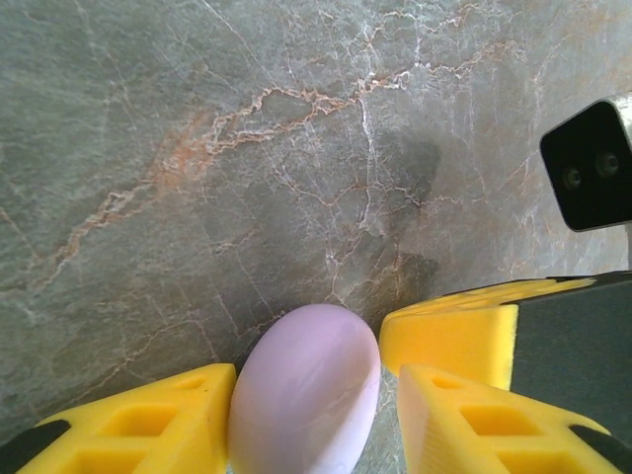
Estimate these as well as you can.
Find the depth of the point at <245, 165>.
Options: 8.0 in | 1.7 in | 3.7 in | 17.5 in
3.7 in
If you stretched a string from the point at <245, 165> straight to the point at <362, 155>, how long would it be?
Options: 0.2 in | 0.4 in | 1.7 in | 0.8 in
1.7 in
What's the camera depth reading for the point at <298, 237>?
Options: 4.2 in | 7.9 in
4.2 in
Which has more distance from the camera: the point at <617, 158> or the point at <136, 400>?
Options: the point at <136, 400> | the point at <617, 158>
the point at <617, 158>
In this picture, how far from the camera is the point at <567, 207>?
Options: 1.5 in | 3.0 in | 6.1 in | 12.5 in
6.1 in
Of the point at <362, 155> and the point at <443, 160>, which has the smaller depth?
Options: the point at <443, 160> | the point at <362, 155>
the point at <362, 155>
